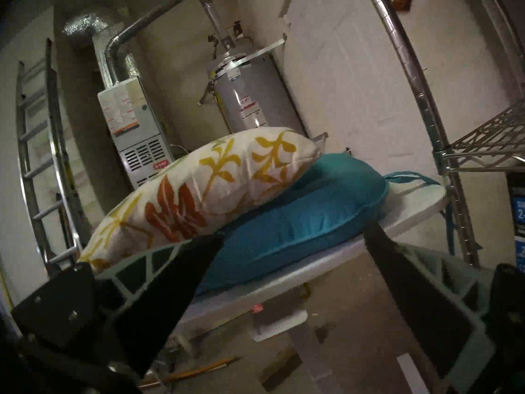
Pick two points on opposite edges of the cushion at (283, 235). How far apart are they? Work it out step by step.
Real size ~ 30.7 cm
Endpoints: (209, 290), (374, 170)
Size in pixels = sqrt((374 - 209)**2 + (290 - 170)**2) = 204 px
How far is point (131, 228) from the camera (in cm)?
21.6
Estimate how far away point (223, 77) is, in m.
1.932
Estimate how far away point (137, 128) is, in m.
1.542
